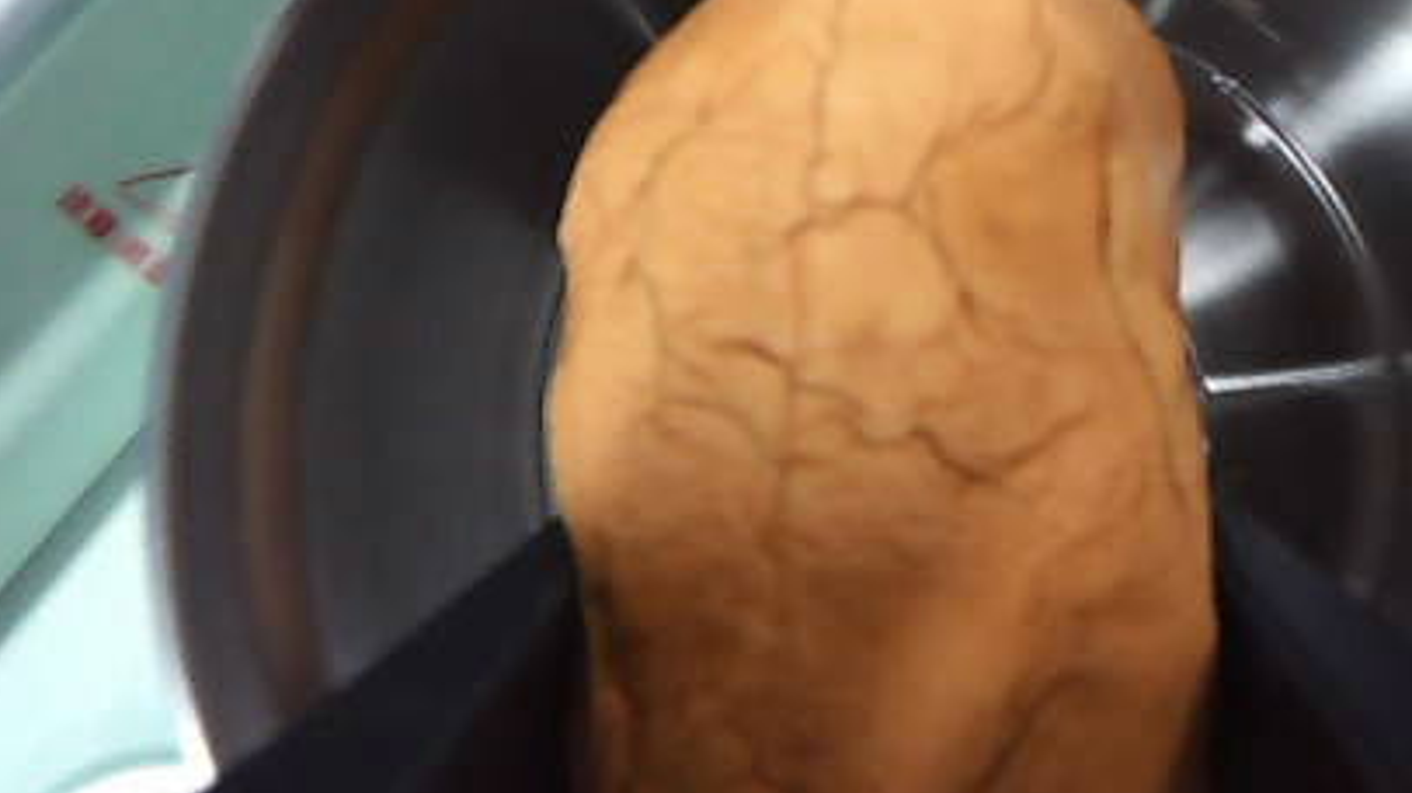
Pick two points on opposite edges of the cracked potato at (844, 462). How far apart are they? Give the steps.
True size ≈ 4.5 cm
Endpoints: (549, 485), (1205, 435)
Apparent size = sqrt((1205 - 549)^2 + (485 - 435)^2) = 658 px
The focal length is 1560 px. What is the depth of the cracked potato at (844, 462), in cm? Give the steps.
Distance from the camera = focal length * true size / apparent size = 1560 * 4.5 / 658 = 10.7 cm
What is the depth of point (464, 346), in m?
0.171
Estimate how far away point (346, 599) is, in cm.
15.4
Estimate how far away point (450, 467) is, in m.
0.168
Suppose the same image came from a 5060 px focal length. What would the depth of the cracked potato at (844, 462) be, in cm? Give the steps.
Distance from the camera = focal length * true size / apparent size = 5060 * 4.5 / 658 = 34.6 cm
